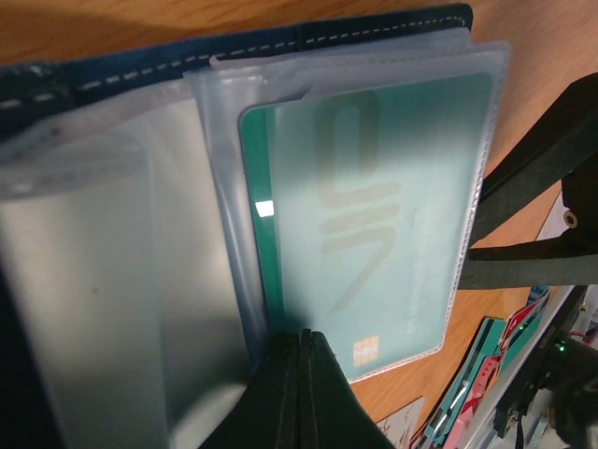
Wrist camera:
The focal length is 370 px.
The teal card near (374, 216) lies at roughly 8.1 centimeters from the camera.
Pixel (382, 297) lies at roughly 9.4 centimeters from the camera.
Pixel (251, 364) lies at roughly 8.9 centimeters from the camera.
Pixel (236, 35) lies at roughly 6.3 centimeters from the camera.
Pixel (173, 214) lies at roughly 6.3 centimeters from the camera.
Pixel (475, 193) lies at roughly 9.3 centimeters from the camera.
